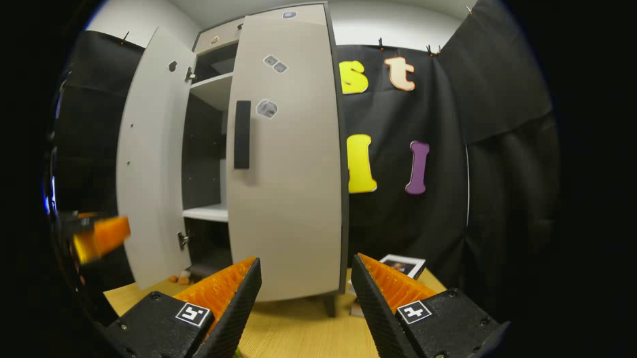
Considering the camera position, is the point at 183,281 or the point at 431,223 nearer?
the point at 183,281

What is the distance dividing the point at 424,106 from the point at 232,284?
4.101ft

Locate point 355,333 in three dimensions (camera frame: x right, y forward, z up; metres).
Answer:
(0.105, 0.342, -0.420)

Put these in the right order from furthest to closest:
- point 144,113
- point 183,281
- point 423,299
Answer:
point 183,281, point 144,113, point 423,299

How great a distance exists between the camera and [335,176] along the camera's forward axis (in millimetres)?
421

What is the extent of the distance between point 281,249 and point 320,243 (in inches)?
3.20

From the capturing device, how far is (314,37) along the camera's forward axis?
433mm

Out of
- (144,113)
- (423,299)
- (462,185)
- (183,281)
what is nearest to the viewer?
(423,299)

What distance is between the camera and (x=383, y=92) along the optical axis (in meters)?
0.994

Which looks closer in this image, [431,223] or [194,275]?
[194,275]

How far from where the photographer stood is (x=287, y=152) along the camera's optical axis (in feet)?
1.329

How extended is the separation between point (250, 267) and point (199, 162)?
66.9cm

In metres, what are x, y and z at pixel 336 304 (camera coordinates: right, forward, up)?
(0.062, 0.492, -0.416)

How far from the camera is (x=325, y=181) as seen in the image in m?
0.416

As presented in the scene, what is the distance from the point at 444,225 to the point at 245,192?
109.1 centimetres

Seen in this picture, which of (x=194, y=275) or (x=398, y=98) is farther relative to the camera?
(x=398, y=98)

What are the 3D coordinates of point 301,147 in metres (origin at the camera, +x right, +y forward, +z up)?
(-0.034, 0.412, 0.073)

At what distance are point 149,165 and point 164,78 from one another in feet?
1.018

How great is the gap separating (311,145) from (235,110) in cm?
17.7

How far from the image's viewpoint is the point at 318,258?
398 millimetres

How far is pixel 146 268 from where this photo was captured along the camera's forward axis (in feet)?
1.128

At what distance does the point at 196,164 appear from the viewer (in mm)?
640

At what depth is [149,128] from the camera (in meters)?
0.395
